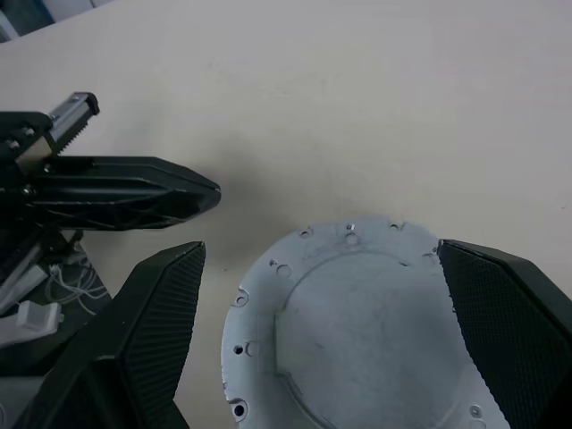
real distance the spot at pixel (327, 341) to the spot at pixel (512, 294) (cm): 6
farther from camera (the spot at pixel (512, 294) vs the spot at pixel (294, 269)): spot at pixel (294, 269)
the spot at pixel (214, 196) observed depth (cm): 15
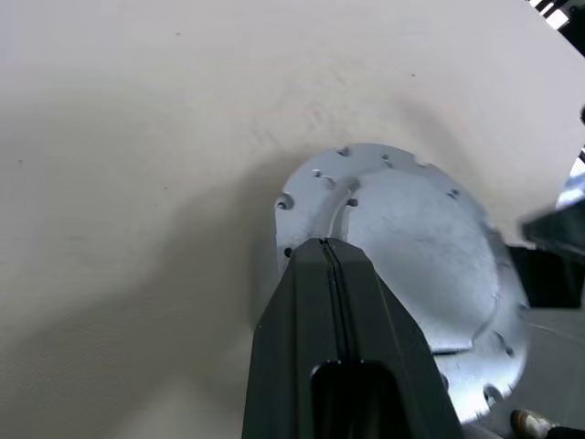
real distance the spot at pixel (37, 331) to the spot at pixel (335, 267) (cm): 8
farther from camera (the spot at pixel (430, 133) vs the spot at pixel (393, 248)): spot at pixel (430, 133)
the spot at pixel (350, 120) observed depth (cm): 19
